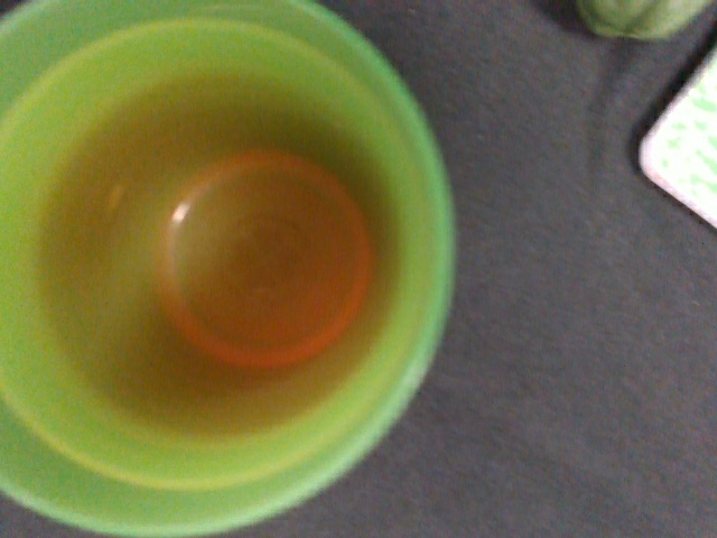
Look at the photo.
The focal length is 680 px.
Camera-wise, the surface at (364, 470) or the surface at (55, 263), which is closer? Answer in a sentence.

The closer one is the surface at (55, 263).

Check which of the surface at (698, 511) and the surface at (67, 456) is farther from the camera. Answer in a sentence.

The farther one is the surface at (698, 511).

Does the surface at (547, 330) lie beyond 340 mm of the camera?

No.

